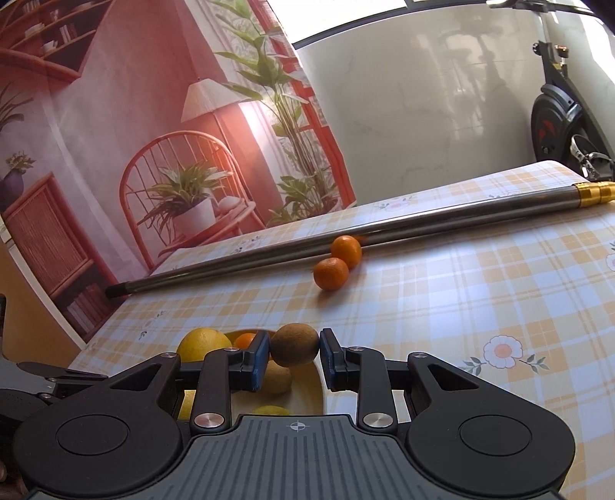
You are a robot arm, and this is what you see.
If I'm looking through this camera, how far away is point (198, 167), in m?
0.840 m

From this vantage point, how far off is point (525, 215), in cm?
24.8 cm

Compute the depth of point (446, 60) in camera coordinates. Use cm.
90.1 cm

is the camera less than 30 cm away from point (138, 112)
no

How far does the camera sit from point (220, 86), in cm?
82.1 cm

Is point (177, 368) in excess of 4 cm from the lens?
yes

